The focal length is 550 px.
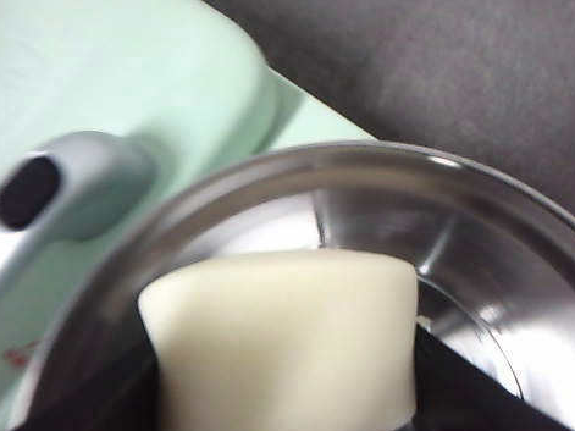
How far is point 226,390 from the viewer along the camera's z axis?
0.306ft

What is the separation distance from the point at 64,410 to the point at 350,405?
4.6cm

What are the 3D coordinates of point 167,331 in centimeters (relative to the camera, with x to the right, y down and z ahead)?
(-2.1, 2.0, 9.5)

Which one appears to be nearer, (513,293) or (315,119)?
(513,293)

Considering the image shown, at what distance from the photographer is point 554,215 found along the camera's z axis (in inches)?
5.29

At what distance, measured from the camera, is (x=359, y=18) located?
290 mm

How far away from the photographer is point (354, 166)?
13.4 cm

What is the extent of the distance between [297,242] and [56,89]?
0.120 meters

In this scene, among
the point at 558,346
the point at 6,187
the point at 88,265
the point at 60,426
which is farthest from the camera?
the point at 88,265

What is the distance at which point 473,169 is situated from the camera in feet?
0.453

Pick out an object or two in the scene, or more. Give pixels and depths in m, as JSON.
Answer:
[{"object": "smooth rectangular bun", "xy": [283, 354], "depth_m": 0.093}]

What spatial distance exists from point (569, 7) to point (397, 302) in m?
0.248

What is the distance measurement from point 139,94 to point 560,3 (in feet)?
0.712

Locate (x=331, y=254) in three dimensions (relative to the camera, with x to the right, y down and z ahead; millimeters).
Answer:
(8, 7, 99)

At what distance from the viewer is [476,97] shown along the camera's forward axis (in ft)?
0.904

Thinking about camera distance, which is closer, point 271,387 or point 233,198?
point 271,387

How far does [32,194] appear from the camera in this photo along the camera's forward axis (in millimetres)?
155

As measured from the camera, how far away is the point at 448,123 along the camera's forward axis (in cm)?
27.5
